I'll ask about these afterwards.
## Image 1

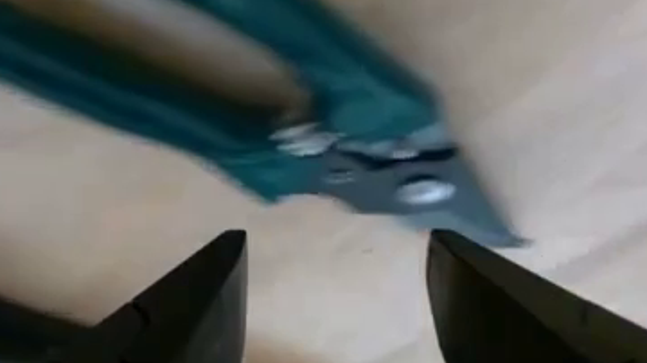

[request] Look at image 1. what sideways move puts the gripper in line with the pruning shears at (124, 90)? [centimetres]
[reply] left: 4.2
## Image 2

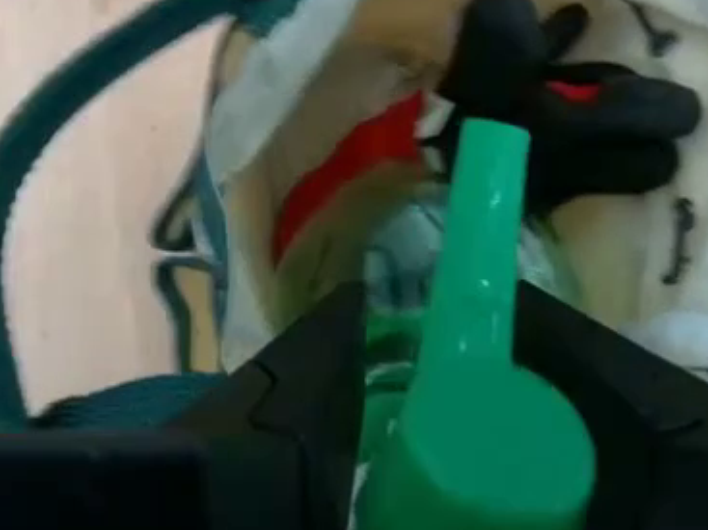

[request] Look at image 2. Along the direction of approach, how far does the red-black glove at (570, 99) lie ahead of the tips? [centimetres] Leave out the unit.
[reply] 8.4
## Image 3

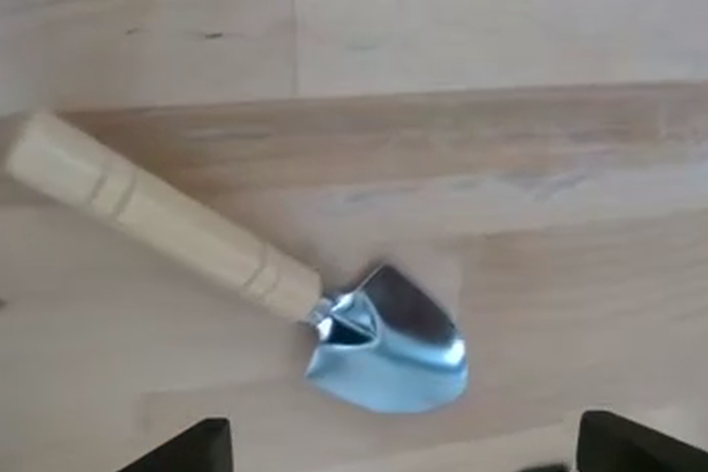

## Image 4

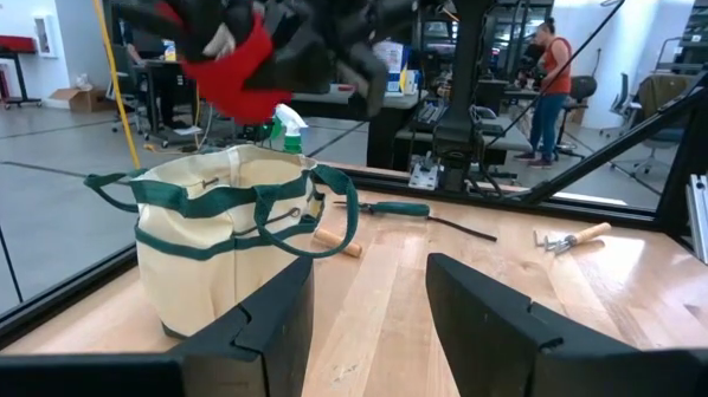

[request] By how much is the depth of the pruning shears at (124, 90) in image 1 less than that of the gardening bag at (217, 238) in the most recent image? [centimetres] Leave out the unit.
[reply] 19.6
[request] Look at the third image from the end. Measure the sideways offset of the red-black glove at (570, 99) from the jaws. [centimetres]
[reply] right: 4.8
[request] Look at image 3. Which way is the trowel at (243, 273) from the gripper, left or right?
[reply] left
